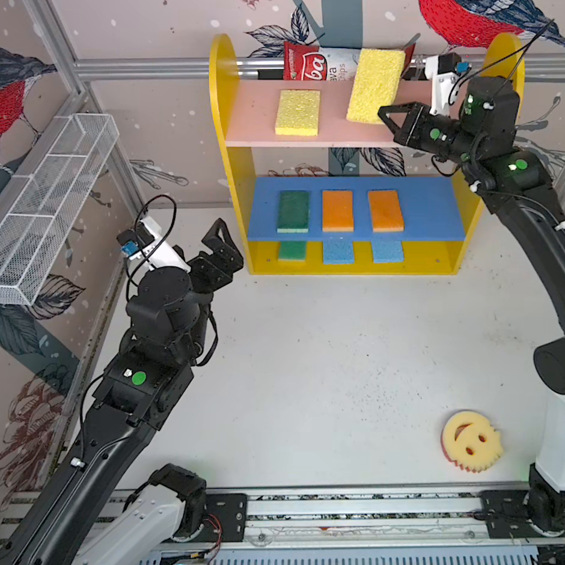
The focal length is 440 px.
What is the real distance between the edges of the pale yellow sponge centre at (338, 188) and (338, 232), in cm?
12.3
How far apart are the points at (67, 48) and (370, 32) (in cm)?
63.1
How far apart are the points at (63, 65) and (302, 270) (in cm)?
68.2
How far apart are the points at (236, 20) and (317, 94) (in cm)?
25.3
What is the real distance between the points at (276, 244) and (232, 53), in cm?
46.5
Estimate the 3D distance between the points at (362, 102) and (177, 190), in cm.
68.9
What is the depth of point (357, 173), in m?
1.215
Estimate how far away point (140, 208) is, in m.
1.258
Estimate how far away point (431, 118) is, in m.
0.657
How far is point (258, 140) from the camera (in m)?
0.772
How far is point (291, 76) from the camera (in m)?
0.901
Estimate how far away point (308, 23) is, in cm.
91.3
